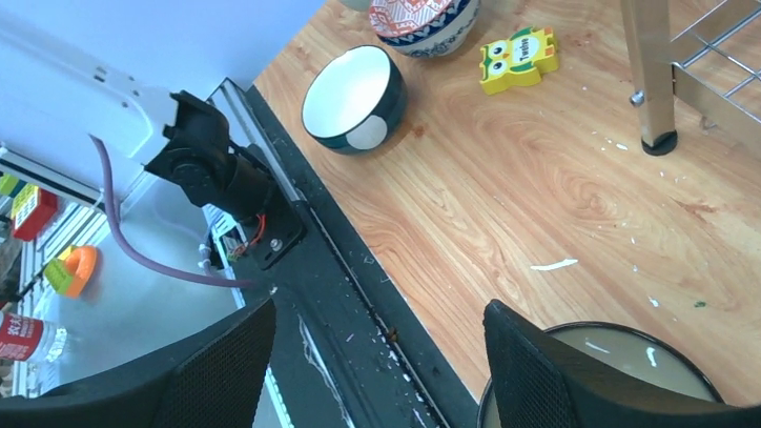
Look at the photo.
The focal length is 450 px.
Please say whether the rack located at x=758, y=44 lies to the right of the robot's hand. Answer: yes
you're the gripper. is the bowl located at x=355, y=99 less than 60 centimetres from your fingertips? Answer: yes
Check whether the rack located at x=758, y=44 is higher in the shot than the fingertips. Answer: Yes.
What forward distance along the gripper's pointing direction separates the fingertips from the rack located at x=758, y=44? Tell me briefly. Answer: Around 23.9 centimetres to go.
